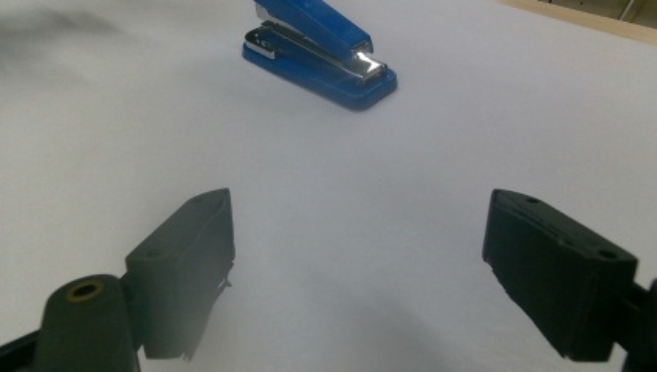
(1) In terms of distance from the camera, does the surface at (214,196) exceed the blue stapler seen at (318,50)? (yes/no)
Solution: No
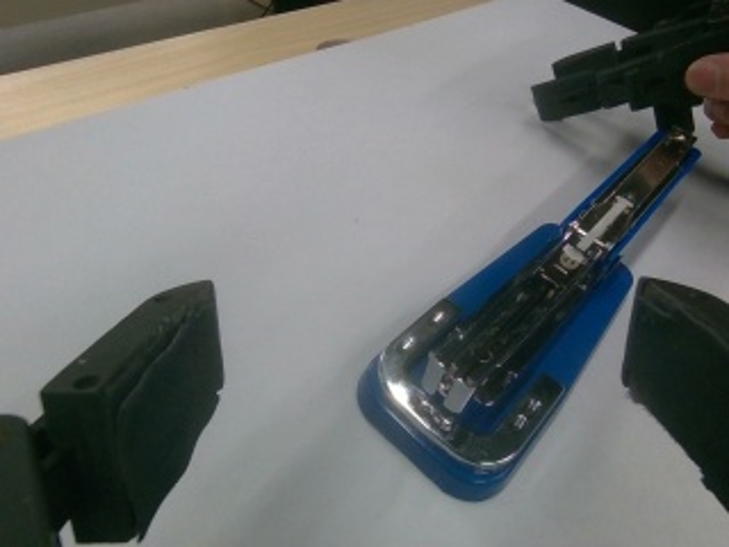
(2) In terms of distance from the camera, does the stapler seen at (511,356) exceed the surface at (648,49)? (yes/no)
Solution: No
